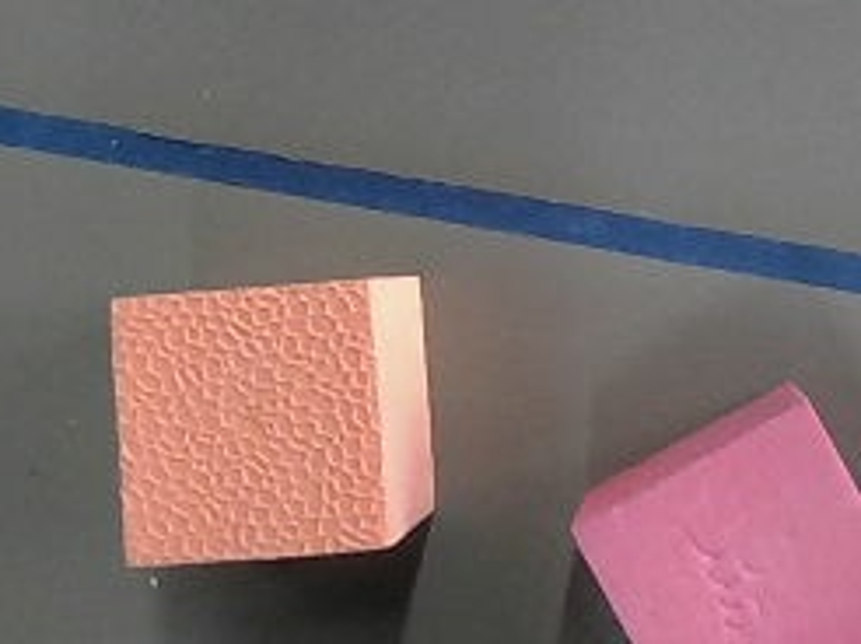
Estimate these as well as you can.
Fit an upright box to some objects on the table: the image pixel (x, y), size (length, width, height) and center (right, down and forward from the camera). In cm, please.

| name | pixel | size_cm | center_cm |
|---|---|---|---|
| orange cube | [260, 421] | [6.4, 5.9, 6.1] | [-3.2, 2.1, 39.6] |

